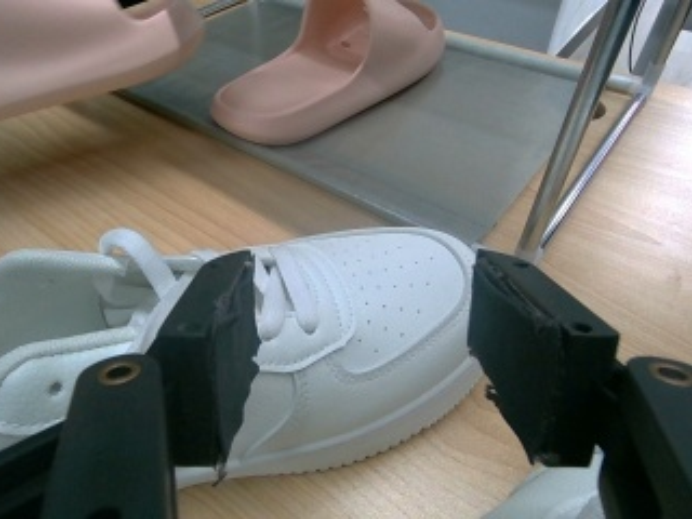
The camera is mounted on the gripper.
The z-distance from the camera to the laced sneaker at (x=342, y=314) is 174 mm.
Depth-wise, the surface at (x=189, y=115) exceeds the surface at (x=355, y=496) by 198 mm.
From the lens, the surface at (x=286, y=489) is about 196 mm away.
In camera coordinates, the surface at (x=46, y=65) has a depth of 289 mm.
